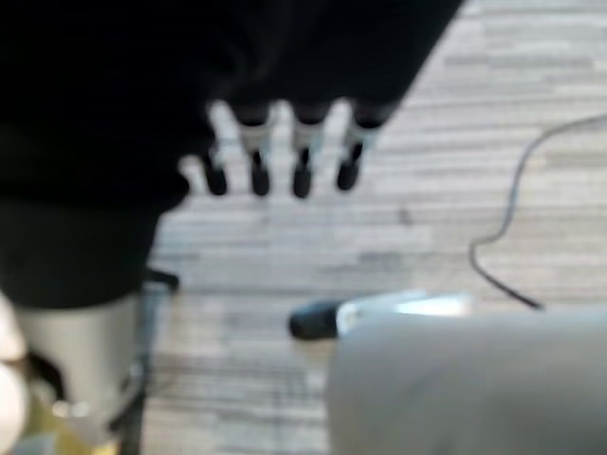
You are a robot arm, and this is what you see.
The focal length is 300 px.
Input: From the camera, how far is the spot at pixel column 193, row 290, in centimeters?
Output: 57 centimeters
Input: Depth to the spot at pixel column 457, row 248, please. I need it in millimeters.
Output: 539 millimeters
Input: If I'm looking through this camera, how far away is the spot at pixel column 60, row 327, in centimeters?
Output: 9 centimeters
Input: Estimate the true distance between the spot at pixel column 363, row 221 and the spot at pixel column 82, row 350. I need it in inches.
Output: 20 inches
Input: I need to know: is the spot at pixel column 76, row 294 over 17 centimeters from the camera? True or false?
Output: false
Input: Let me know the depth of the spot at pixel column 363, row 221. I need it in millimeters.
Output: 566 millimeters
